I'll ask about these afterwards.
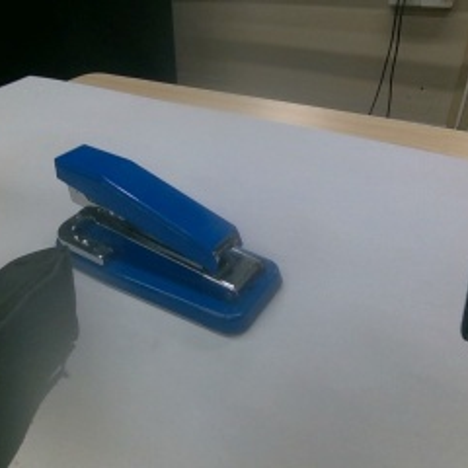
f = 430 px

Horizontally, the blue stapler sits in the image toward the left.
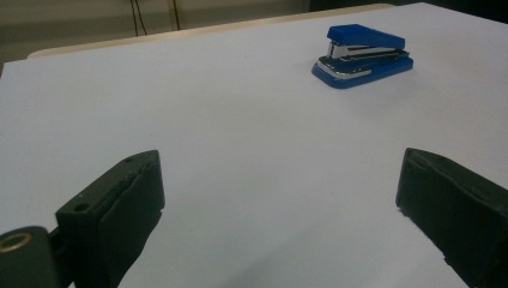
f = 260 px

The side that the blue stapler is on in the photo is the right.
